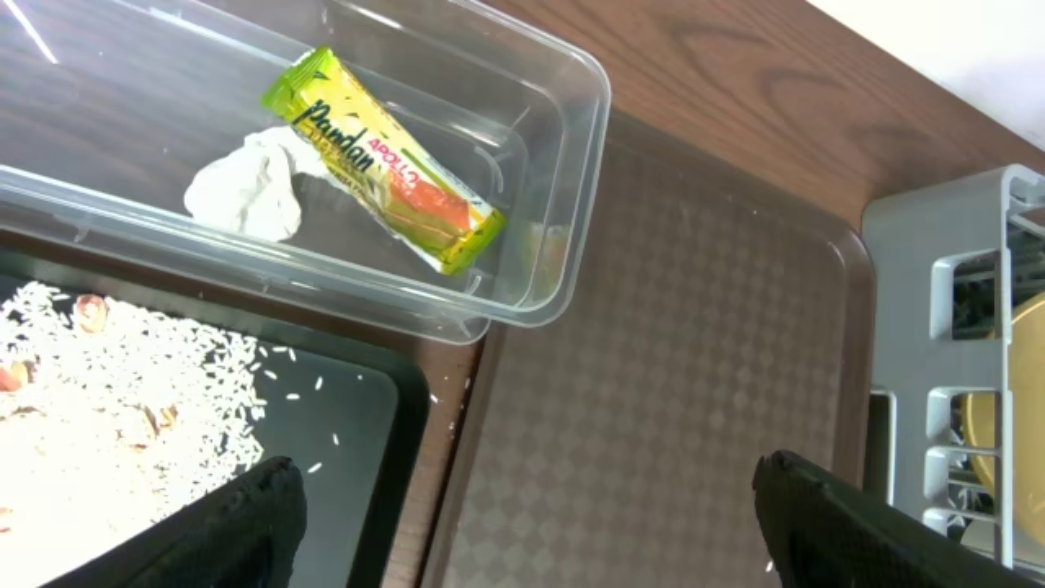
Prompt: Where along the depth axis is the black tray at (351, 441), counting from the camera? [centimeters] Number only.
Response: 28.2

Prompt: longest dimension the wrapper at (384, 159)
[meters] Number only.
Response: 0.135

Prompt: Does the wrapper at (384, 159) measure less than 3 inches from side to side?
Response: Yes

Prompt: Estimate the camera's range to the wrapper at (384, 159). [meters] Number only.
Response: 0.288

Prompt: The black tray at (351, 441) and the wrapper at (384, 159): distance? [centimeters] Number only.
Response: 15.3

